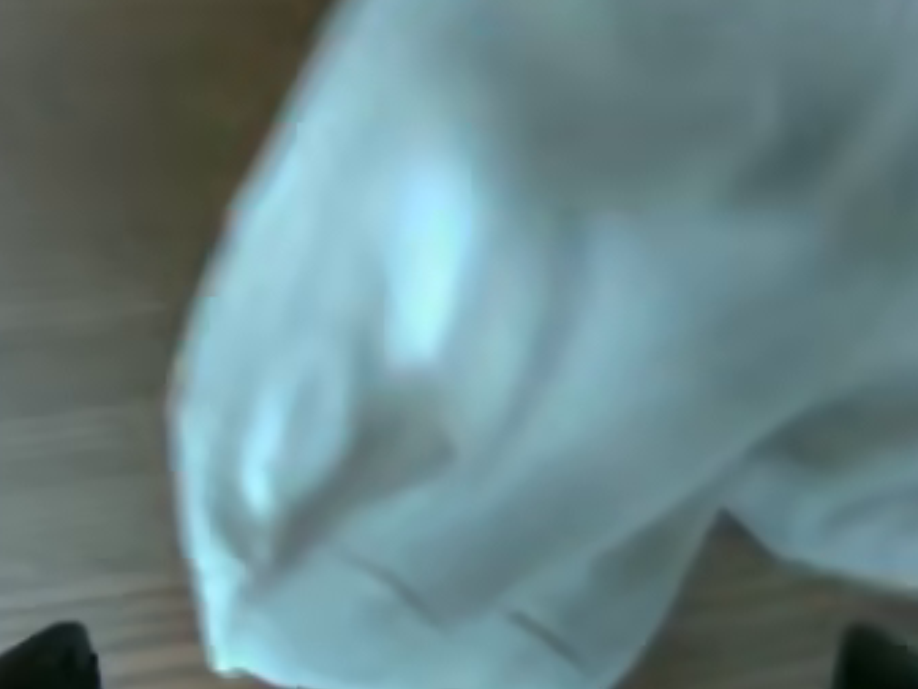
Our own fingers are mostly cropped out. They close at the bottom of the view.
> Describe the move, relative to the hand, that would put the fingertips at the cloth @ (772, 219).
Right: 57 mm, up: 22 mm, forward: 90 mm.
